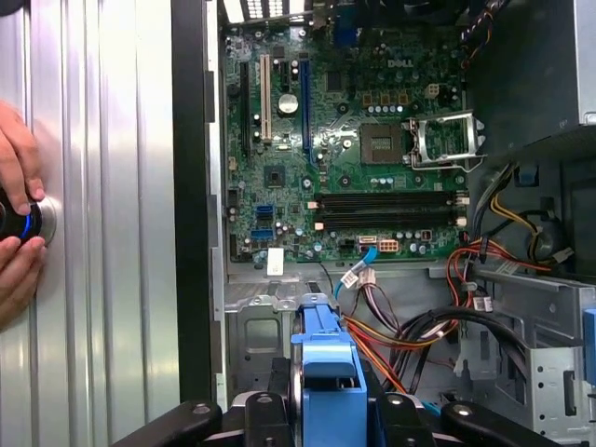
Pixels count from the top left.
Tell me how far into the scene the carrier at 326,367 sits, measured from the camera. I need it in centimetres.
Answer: 12.0
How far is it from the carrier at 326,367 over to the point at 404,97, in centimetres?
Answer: 32.3
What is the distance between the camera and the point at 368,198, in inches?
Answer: 14.6
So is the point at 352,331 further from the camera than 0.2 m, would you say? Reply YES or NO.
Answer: YES.
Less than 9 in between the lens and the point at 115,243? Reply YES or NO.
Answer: NO.
